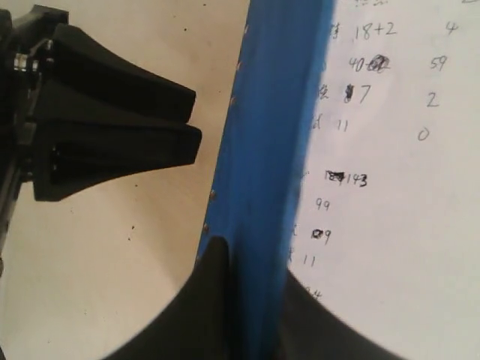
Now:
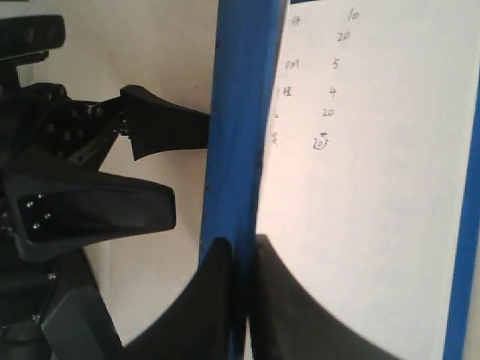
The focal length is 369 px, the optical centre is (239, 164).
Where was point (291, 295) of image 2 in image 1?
on the gripper
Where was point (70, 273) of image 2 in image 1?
out of view
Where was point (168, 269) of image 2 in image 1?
[66, 284]
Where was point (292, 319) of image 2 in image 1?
on the gripper
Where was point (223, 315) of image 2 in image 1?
on the gripper
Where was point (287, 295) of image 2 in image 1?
on the gripper
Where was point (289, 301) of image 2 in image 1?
on the gripper
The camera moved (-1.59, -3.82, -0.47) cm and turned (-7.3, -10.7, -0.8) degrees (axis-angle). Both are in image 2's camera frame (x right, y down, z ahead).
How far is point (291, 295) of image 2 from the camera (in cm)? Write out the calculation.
Same point in image 1: it moves with the camera, so can't triangulate
Depth by eye ~ 8.2 cm
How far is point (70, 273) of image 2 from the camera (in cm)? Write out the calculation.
Same point in image 1: out of view, so can't triangulate
Depth by eye ~ 39.5 cm
